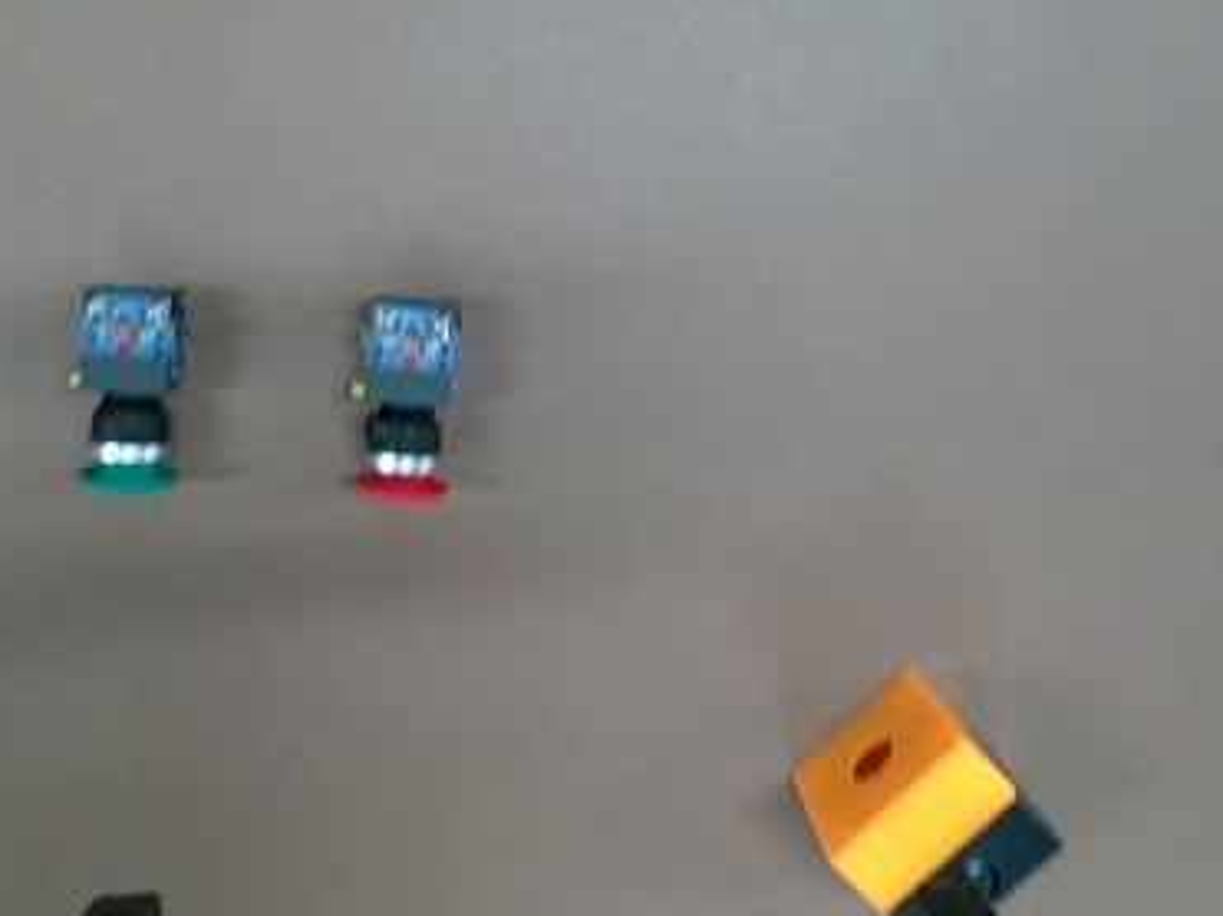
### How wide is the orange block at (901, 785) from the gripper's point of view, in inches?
Somewhere near 2.9 in.

